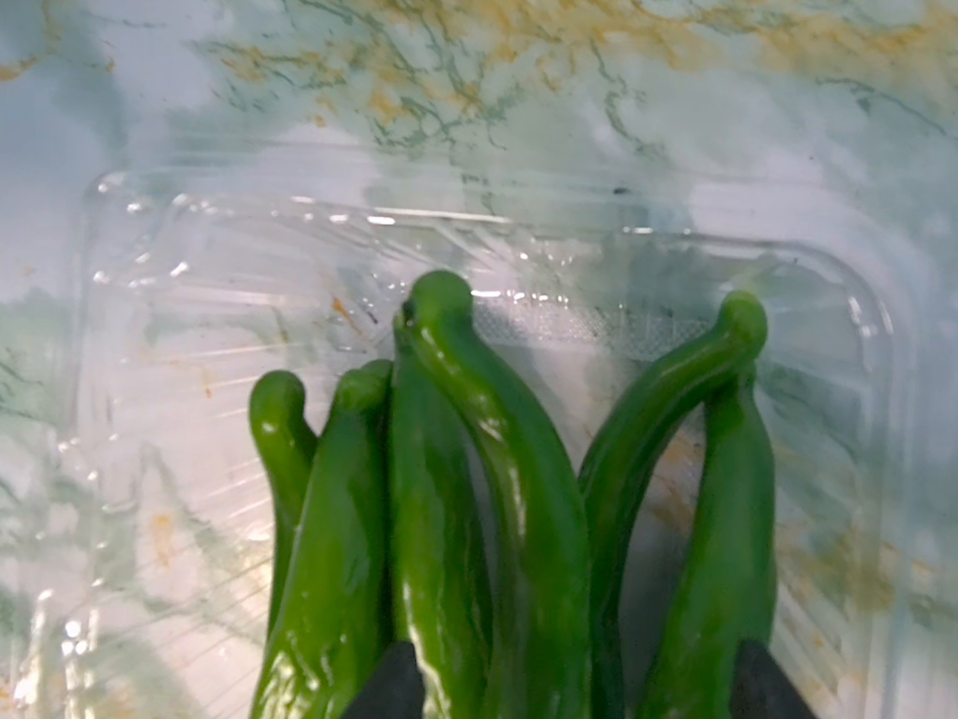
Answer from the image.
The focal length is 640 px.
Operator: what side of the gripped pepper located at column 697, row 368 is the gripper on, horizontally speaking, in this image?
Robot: Left
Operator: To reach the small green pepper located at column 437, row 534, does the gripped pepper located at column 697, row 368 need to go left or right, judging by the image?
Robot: Left
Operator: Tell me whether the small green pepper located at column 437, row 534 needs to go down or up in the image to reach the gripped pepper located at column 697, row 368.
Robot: Up
